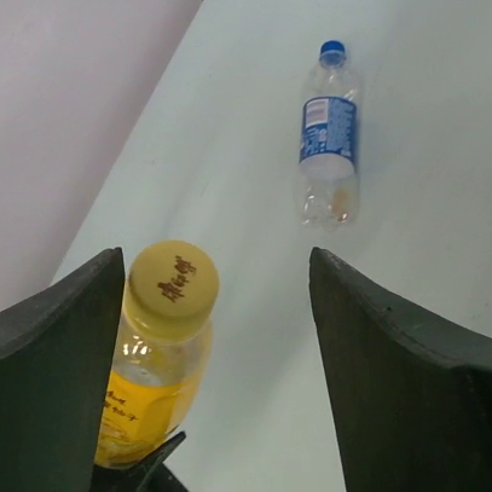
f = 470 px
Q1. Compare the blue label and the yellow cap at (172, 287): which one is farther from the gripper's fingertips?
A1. blue label

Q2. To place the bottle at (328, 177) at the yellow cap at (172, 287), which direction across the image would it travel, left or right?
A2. left

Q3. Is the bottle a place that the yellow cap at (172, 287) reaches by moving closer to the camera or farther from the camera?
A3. farther

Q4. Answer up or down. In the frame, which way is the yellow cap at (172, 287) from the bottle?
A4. down

